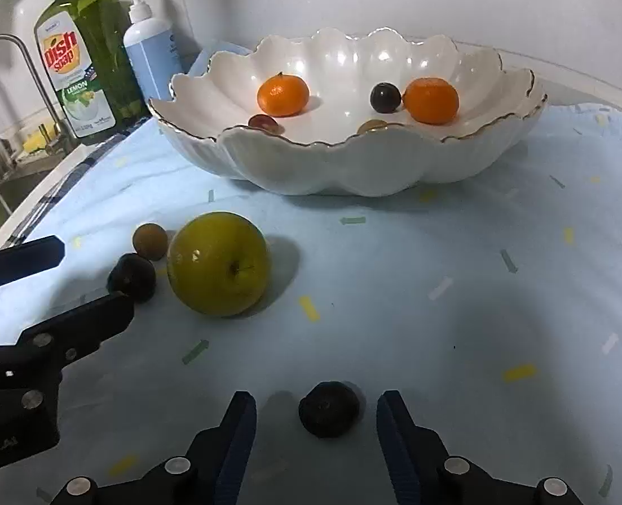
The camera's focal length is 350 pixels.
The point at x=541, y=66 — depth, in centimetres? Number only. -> 29.0
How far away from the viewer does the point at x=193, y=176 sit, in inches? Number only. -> 10.0
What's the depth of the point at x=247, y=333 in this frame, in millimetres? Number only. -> 153
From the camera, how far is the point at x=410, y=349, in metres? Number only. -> 0.137
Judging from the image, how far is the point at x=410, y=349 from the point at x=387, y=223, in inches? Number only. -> 3.1
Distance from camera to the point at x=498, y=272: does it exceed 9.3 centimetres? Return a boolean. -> True
